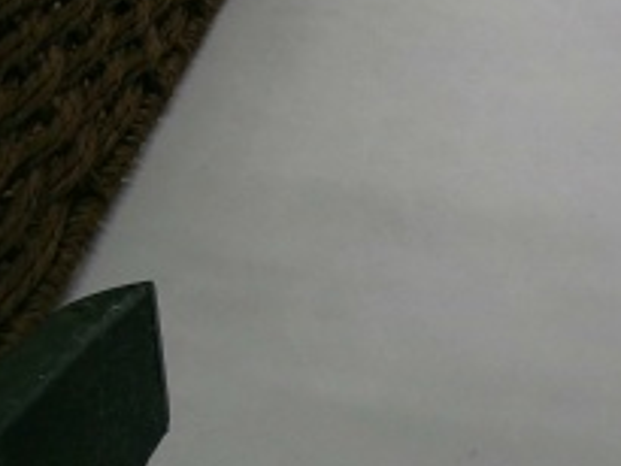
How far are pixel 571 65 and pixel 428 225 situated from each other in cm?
10.2

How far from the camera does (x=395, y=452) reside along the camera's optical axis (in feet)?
0.496

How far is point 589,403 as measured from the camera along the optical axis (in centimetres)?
15.6

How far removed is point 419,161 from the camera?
0.212 m

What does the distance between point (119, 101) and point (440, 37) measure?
12.6cm

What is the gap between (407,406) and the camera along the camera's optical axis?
0.158 m

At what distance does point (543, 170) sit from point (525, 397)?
0.083 metres

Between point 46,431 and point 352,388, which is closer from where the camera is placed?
point 46,431

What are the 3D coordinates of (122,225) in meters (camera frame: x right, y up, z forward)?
(-0.053, 0.002, 0.196)

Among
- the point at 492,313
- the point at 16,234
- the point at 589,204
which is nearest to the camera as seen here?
the point at 16,234

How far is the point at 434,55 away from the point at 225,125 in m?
0.084

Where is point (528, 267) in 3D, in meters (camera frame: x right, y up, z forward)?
(0.063, -0.010, 0.184)

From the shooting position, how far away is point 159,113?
22.1 centimetres

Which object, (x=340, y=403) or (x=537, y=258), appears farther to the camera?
(x=537, y=258)

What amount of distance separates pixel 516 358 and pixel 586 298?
0.030 m

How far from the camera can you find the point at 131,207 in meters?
0.200

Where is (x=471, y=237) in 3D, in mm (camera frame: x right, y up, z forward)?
(48, -1, 192)

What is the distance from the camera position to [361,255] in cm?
18.9

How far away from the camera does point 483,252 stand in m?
0.188

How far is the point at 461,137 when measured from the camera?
220mm

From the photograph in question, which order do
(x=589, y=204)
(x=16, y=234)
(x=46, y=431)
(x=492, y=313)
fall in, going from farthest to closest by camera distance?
(x=589, y=204) → (x=492, y=313) → (x=16, y=234) → (x=46, y=431)

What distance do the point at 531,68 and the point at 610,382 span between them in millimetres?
131
